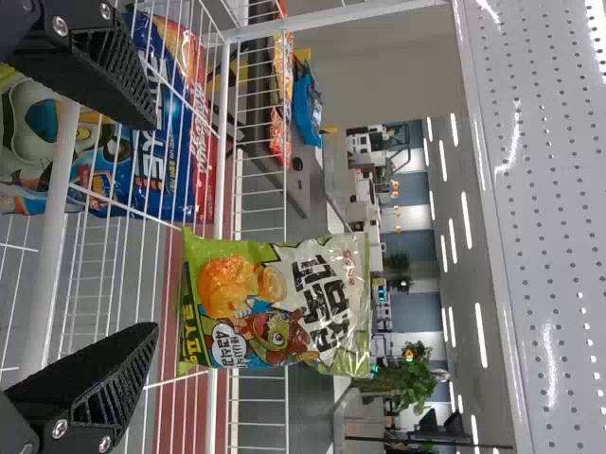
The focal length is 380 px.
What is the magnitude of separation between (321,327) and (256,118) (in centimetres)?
103.3

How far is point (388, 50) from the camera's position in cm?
189.9

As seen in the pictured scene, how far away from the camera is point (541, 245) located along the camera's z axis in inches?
16.34

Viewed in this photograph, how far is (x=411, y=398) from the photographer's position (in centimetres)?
609.8

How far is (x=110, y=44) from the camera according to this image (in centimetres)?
11.7

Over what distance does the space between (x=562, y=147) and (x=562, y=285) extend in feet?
0.531

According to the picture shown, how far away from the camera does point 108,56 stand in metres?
0.117

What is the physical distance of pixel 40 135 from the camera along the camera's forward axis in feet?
1.469

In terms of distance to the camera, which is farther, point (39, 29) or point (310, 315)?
point (310, 315)

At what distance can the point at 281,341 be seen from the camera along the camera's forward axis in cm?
40.3

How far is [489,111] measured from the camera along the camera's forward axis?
462 mm

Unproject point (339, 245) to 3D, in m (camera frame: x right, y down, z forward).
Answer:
(0.039, 0.025, 0.448)

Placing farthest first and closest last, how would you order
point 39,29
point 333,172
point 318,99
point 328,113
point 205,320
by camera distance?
1. point 333,172
2. point 328,113
3. point 318,99
4. point 205,320
5. point 39,29

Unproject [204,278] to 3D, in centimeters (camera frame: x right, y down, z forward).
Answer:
(-11.1, 5.8, 40.4)

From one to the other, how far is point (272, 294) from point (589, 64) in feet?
1.534

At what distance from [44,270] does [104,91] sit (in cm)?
19.5
